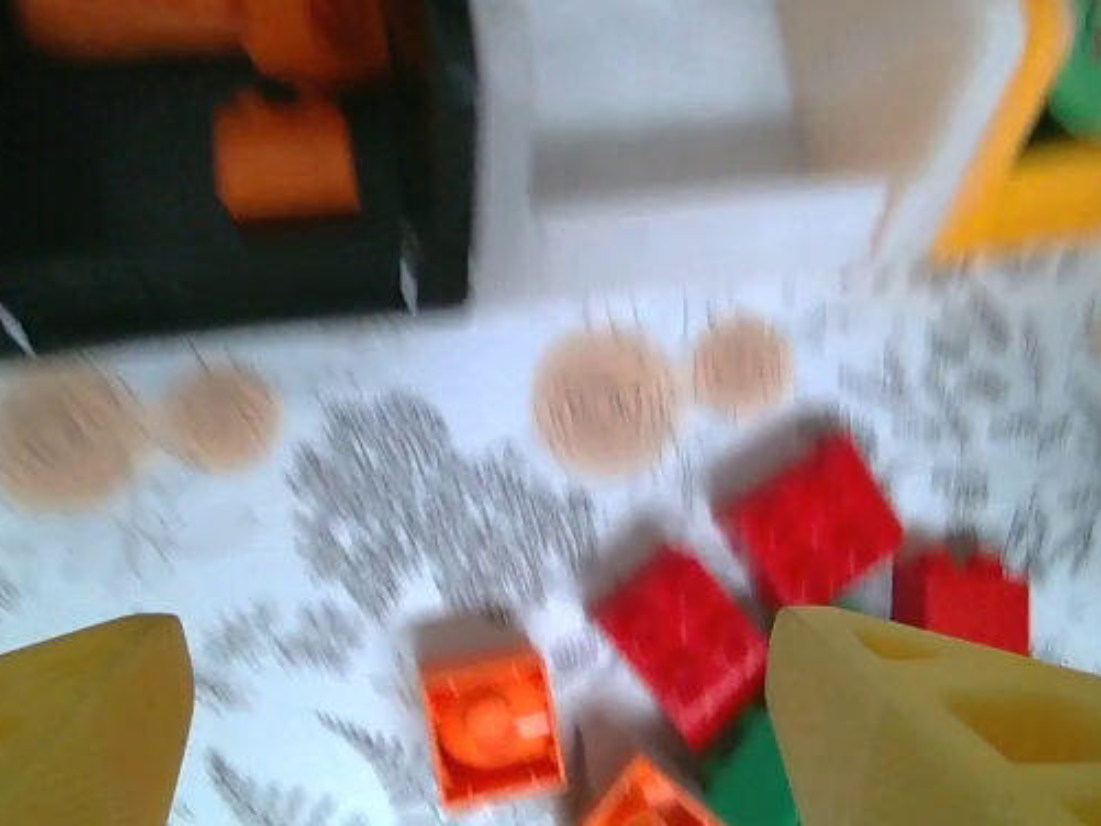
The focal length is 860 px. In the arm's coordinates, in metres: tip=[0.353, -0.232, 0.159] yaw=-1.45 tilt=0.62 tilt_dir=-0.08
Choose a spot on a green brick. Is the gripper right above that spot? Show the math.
Green brick: pixel (750, 794)
Spot straight below the gripper: (405, 544)
Offset right in the picture ≈ 0.082 m
Offset up in the picture ≈ -0.059 m
Picture right, in the arm's axes = (cos(yaw), sin(yaw)) = (cos(-1.45), sin(-1.45)) = (0.121, -0.993)
Picture up, in the arm's axes = (-sin(yaw), cos(yaw)) = (0.993, 0.121)
Move = offset right × picture right + offset up × picture up = 0.082 × (0.121, -0.993) + (-0.059) × (0.993, 0.121) = (-0.049, -0.089) m
Goal = tip + move = (0.353, -0.232) + (-0.049, -0.089) = (0.304, -0.321) m
Length of the move = √((-0.049)² + (-0.089)²) = 0.102 m
Lined up (within 0.02 m)? 0.102 ≥ 0.02, so no
